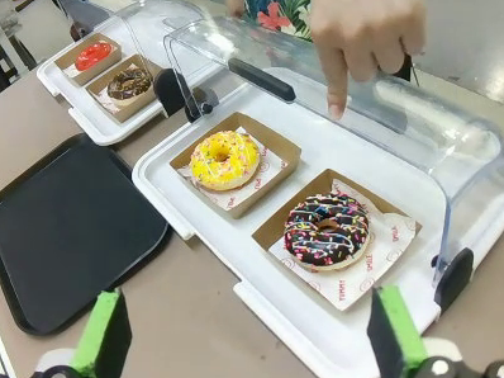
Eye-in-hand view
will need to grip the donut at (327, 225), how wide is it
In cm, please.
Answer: Roughly 9.0 centimetres.
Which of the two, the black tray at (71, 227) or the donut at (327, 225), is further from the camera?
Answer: The black tray sits farther back.
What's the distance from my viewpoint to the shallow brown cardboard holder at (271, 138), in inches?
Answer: It's roughly 24.3 inches from the lens.
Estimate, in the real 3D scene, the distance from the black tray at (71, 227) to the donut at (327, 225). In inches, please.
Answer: Roughly 15.2 inches.
